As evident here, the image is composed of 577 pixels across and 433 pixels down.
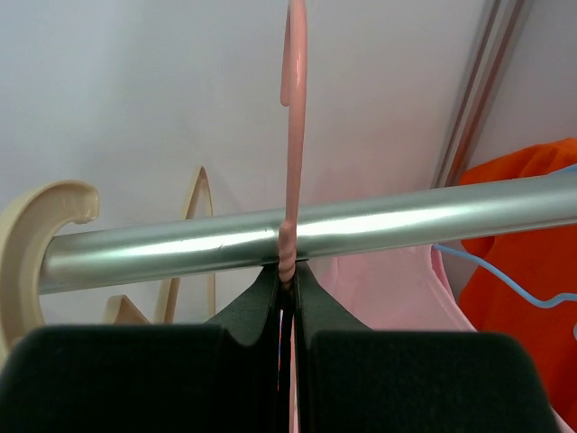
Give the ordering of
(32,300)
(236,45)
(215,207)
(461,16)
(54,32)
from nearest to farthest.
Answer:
(32,300) < (54,32) < (236,45) < (461,16) < (215,207)

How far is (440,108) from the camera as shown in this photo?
0.459m

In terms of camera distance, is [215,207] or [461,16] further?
[215,207]

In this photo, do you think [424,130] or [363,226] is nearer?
[363,226]

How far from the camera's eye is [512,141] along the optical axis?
0.431m

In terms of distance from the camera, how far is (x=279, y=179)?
0.466 m

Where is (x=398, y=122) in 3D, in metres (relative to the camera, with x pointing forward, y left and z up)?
(0.457, -0.138, 0.126)

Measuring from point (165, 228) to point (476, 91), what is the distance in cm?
43.8

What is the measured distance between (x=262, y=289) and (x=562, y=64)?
0.407 metres

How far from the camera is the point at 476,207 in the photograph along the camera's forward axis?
12.1 centimetres

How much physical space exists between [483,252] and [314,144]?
257mm

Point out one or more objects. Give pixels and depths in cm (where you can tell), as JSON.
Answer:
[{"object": "pink hanger", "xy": [295, 108]}, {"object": "metal rail", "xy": [379, 226], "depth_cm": 12.1}]

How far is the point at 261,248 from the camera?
119mm

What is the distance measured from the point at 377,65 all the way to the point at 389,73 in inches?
0.82

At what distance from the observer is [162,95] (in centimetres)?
33.8

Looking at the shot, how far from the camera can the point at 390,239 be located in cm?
12.2

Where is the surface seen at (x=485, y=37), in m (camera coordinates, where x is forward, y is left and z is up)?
(0.395, -0.219, 0.206)

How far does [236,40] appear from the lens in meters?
0.321
